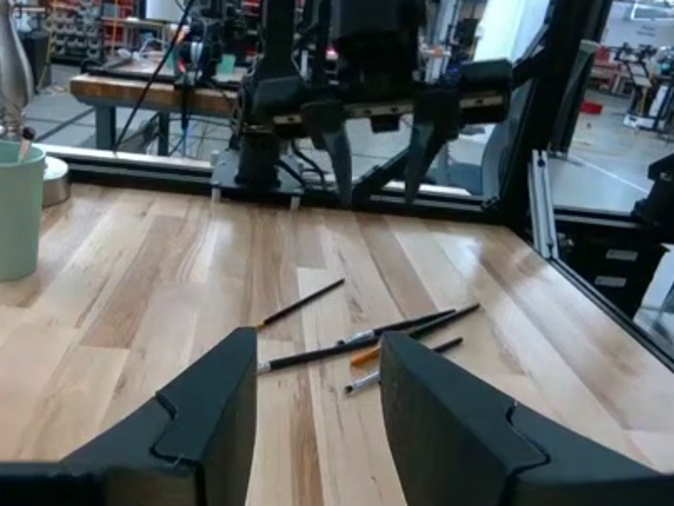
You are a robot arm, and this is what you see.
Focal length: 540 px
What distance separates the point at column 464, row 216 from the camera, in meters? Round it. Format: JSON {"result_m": 0.81}
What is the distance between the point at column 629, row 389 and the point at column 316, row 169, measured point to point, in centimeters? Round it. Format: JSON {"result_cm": 51}
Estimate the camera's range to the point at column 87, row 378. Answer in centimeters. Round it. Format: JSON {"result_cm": 35}
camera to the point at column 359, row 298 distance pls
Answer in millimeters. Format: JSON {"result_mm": 530}
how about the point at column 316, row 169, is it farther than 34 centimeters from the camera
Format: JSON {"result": true}
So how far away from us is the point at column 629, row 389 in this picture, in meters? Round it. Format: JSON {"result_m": 0.46}
